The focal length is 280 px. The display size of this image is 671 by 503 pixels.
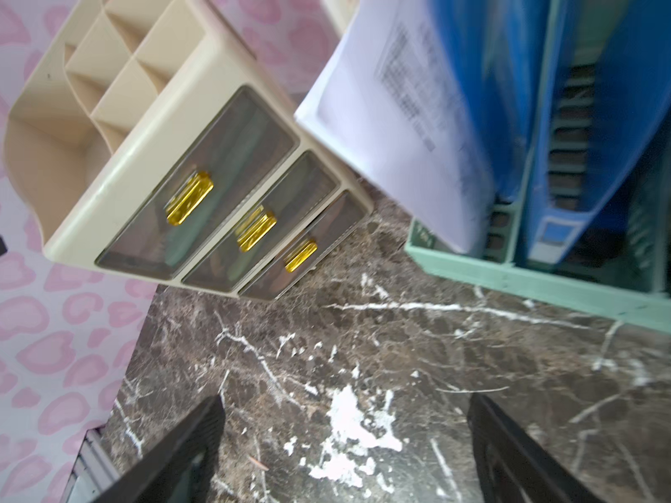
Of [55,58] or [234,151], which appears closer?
[234,151]

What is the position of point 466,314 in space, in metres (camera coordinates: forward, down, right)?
(0.296, 0.062, 0.140)

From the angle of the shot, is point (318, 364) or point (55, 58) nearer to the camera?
point (55, 58)

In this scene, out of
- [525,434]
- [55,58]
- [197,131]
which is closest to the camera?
[525,434]

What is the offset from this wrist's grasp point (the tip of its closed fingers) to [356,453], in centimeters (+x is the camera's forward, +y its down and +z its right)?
(22.0, 16.0, 2.0)

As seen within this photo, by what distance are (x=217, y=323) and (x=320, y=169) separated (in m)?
0.33

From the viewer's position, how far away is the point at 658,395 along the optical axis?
214mm

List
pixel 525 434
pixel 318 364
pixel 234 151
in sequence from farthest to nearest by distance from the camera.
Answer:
pixel 318 364, pixel 234 151, pixel 525 434

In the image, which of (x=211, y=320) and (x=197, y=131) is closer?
(x=197, y=131)

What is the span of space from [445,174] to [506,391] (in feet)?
0.69

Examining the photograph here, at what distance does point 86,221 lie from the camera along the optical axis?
0.637ft

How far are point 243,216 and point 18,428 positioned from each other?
23.96 inches

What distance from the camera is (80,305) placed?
0.54 m

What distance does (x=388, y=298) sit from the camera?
342 millimetres

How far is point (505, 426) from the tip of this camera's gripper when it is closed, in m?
0.05

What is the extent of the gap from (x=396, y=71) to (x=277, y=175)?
0.470 feet

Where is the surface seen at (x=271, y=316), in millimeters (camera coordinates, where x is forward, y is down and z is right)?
(425, 91, -94)

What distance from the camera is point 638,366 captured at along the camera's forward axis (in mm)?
224

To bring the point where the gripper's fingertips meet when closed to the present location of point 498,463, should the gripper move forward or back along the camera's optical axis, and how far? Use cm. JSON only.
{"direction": "back", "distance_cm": 1.7}

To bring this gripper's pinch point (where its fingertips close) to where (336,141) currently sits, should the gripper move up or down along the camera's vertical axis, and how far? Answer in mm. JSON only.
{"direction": "up", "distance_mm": 94}

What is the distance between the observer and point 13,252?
0.46m

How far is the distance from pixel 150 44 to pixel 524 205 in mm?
286

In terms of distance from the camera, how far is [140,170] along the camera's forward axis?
0.615 ft

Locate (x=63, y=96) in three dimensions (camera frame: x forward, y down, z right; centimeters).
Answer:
(26.9, -13.4, -25.3)

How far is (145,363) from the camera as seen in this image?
21.61 inches

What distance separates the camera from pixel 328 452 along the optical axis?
32.9 cm

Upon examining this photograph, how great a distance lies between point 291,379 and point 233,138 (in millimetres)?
294
